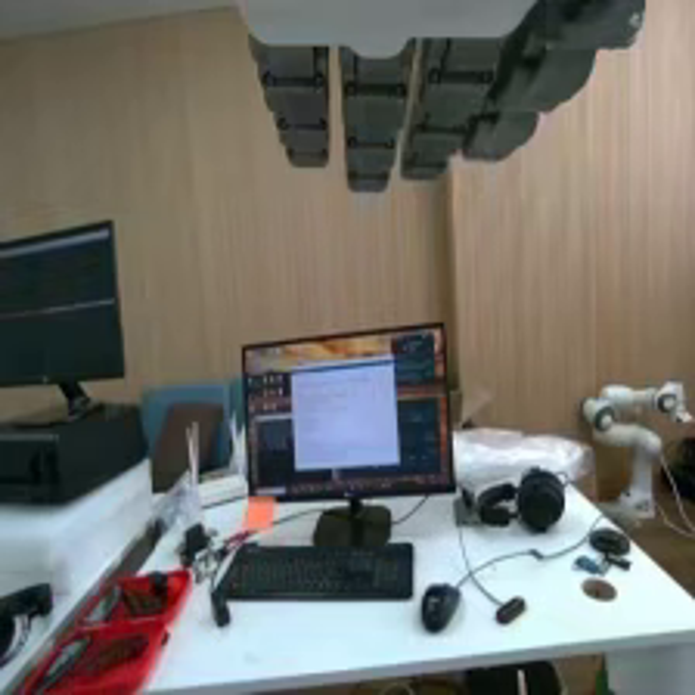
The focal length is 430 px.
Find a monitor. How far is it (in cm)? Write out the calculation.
Pixel: (358, 417)
Edge pixels: (249, 428), (447, 416)
Apparent size = sqrt((447 - 249)^2 + (428 - 416)^2) = 198 px
Physical size ≈ 51.4 cm
Distance from the camera = focal length * physical size / apparent size = 430 * 51.4 / 198 = 111.6 cm
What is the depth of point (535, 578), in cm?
87.6
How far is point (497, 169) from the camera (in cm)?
242.8
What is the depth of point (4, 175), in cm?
267.5
